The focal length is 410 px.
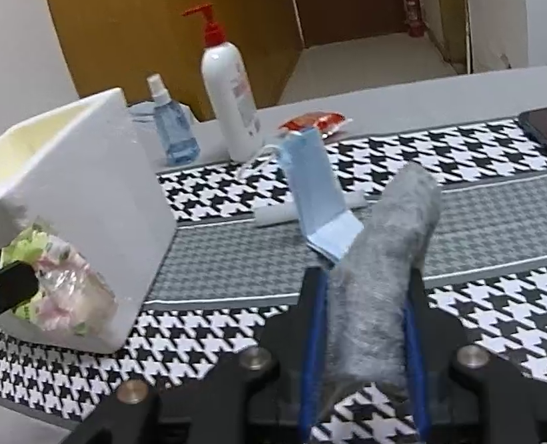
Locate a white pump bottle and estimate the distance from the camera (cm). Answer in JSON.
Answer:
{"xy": [228, 95], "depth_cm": 45.9}

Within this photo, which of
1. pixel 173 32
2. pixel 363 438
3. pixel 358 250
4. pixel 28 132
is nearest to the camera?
pixel 358 250

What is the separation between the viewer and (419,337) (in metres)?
0.084

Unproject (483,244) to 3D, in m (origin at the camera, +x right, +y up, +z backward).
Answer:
(0.161, -0.020, -0.288)

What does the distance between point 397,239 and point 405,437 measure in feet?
0.511

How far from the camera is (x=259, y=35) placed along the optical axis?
2443 millimetres

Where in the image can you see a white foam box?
[47, 215]

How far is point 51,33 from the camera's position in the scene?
1451 millimetres

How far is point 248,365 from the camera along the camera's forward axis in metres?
0.081

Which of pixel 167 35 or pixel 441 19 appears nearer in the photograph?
pixel 167 35

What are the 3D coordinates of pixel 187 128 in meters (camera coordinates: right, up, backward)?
(-0.122, 0.126, -0.550)

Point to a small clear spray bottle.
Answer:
(171, 128)

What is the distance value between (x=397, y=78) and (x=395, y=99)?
230.2 cm

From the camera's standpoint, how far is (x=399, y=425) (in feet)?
0.674

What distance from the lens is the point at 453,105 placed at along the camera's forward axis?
0.478m

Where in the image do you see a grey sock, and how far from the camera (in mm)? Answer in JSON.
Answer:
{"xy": [381, 275], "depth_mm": 99}

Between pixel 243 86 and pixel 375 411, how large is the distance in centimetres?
38.8

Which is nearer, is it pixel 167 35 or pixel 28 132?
pixel 28 132

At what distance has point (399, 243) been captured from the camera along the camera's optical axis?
0.102 m

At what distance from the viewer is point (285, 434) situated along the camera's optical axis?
7.0 centimetres
